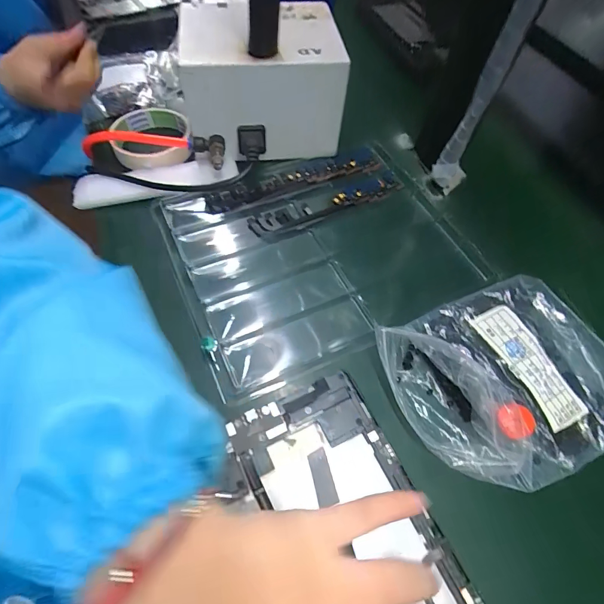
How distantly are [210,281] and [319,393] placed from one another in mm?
141

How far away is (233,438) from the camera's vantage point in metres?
0.237

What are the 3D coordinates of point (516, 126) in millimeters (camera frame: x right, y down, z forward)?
(459, -376, 803)

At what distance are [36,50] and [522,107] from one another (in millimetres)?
829

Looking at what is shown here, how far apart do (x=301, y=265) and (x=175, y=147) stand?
0.186 m

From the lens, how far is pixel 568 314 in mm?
312

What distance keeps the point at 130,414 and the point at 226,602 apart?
0.240 feet

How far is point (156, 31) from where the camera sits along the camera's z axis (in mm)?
537

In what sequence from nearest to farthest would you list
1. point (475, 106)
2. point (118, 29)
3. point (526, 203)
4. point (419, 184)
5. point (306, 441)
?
1. point (306, 441)
2. point (475, 106)
3. point (419, 184)
4. point (118, 29)
5. point (526, 203)

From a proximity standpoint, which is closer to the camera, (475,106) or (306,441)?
(306,441)

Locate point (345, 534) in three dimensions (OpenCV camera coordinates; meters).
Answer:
(0.018, 0.099, 0.158)

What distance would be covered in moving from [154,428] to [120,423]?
0.49 inches

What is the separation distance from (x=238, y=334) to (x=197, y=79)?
240mm

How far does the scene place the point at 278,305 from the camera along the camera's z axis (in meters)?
0.320

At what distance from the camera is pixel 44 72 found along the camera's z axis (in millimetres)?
383

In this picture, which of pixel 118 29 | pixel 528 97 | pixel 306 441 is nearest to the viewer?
pixel 306 441

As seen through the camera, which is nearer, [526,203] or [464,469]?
[464,469]

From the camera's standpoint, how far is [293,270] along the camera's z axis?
33.6 cm

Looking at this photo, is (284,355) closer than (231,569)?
No

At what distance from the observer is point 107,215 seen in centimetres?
36.9

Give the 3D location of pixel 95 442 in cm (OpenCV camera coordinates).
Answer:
(-7.2, 4.9, 12.8)

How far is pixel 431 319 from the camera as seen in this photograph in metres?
0.317

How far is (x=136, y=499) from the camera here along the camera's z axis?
0.426ft
